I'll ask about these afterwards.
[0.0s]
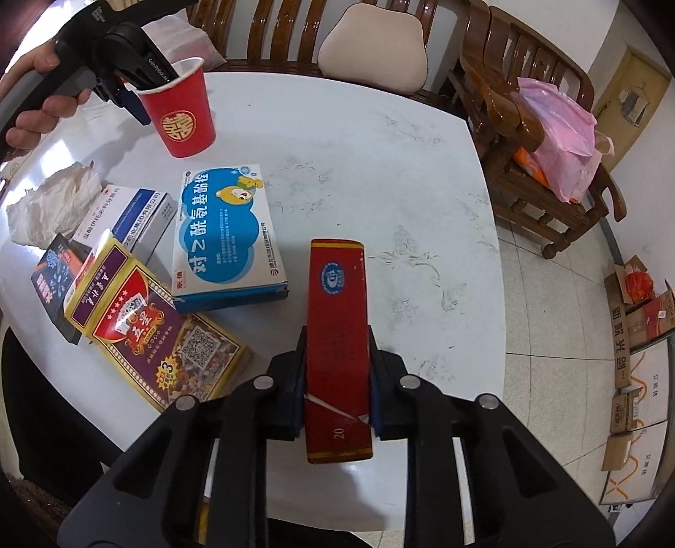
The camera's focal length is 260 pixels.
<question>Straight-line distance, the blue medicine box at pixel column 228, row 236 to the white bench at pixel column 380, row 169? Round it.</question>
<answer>Roughly 15 cm.</answer>
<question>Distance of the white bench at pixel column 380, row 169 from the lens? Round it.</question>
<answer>Roughly 22 cm.</answer>
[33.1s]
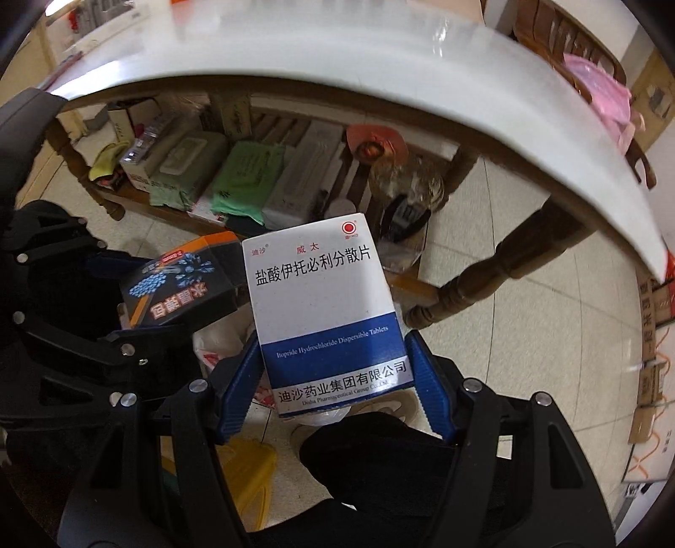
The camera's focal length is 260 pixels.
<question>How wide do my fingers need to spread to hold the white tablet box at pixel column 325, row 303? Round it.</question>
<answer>Roughly 6 cm.</answer>
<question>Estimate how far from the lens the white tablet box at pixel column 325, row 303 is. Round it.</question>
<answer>Roughly 11 cm.</answer>
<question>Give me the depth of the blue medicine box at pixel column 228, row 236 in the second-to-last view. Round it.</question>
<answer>Roughly 13 cm.</answer>
